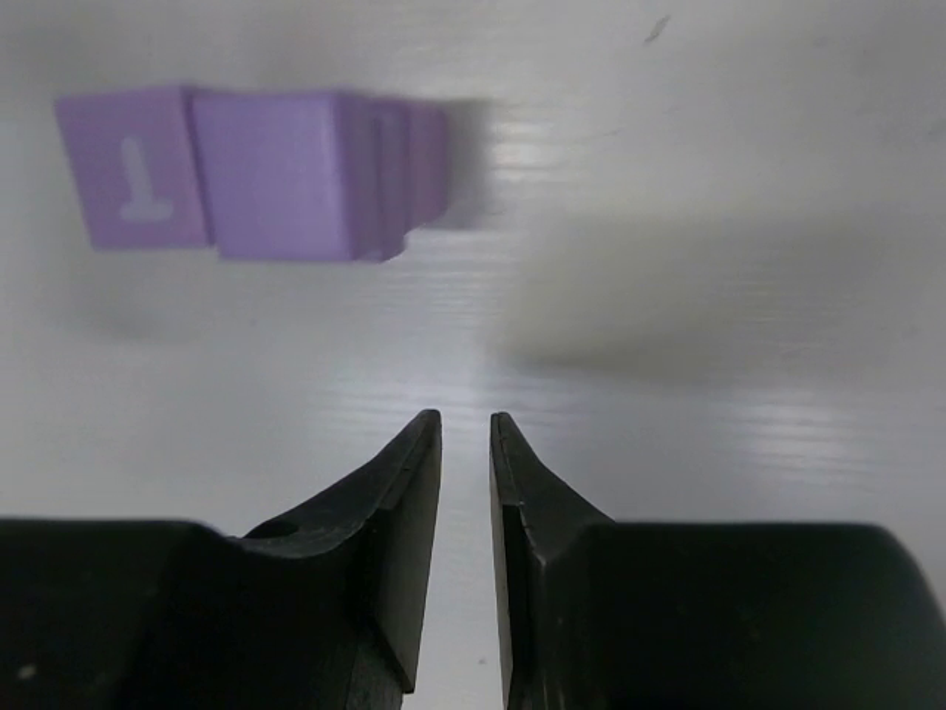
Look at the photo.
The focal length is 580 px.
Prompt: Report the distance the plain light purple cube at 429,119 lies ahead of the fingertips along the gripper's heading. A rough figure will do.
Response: about 2 inches

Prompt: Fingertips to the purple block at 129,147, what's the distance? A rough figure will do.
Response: about 4 inches

